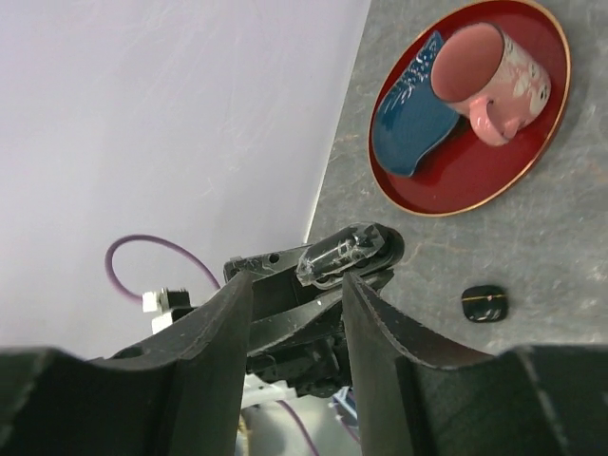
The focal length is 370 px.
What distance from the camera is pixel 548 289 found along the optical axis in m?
0.404

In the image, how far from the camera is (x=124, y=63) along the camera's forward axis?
601mm

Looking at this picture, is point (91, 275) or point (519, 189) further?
point (91, 275)

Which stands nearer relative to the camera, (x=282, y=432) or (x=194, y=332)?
(x=194, y=332)

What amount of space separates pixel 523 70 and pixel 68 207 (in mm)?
670

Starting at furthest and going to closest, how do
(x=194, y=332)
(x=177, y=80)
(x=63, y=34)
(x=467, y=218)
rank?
1. (x=177, y=80)
2. (x=63, y=34)
3. (x=467, y=218)
4. (x=194, y=332)

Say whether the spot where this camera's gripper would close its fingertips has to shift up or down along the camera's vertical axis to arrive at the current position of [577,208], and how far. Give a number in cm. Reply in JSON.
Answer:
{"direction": "up", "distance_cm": 4.2}

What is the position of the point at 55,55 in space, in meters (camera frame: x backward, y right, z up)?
(-0.551, -0.370, 0.260)

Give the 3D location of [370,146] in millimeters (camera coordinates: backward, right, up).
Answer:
(-631, 115, 139)

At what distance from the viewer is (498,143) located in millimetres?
390

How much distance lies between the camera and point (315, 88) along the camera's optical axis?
0.796 meters

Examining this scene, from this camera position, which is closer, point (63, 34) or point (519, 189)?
point (519, 189)

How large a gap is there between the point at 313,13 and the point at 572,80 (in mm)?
516

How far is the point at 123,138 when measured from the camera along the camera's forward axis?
0.627 meters

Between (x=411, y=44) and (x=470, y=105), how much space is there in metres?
0.251

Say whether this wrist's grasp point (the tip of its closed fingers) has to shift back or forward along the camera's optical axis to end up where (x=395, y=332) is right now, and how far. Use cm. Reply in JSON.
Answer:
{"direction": "back", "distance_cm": 6.2}

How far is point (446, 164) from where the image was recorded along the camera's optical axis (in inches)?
20.86

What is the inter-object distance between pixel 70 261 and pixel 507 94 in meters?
0.688

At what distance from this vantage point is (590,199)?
38.6cm

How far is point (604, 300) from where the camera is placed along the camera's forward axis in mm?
364

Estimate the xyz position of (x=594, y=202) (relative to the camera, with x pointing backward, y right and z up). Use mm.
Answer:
(-382, 304, 27)

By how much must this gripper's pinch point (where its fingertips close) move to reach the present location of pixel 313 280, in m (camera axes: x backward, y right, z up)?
(-0.105, 0.010, -0.015)

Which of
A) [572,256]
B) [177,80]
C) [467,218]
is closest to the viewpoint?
[572,256]

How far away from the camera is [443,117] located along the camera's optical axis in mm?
520

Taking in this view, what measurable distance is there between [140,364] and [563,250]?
458mm

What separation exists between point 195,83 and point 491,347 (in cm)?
62.6

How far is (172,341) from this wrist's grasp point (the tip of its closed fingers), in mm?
72
